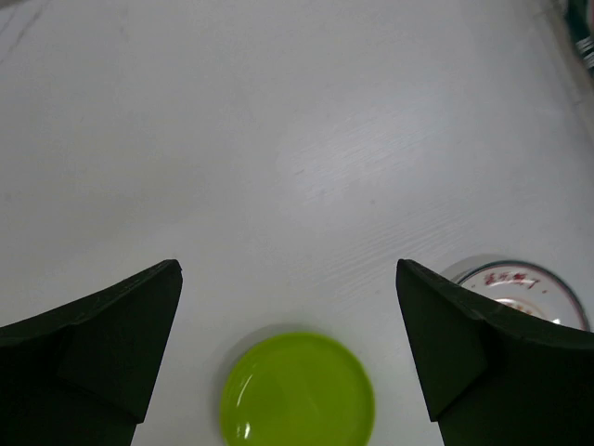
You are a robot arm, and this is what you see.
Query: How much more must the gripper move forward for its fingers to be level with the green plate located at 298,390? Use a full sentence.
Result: The green plate located at 298,390 lies ahead of the gripper tips, along the gripper axis, by 19 mm.
